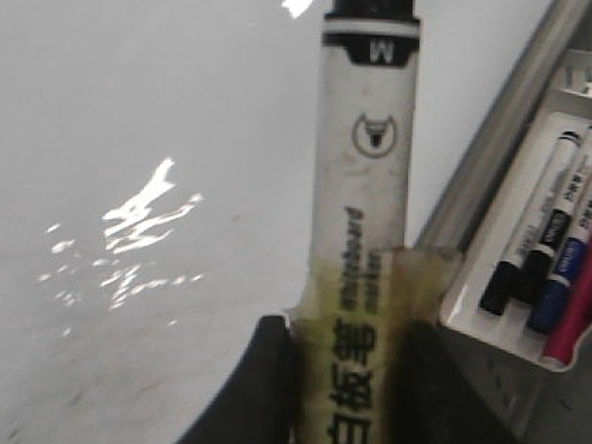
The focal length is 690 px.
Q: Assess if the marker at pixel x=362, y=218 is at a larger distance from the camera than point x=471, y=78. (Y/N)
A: N
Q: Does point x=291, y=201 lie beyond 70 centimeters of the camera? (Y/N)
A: N
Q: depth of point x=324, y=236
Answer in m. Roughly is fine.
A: 0.10 meters
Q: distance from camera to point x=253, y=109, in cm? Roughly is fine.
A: 27 centimeters
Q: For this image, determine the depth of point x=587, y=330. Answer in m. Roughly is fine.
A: 0.41 meters
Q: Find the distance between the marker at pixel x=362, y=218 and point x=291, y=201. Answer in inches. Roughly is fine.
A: 7 inches
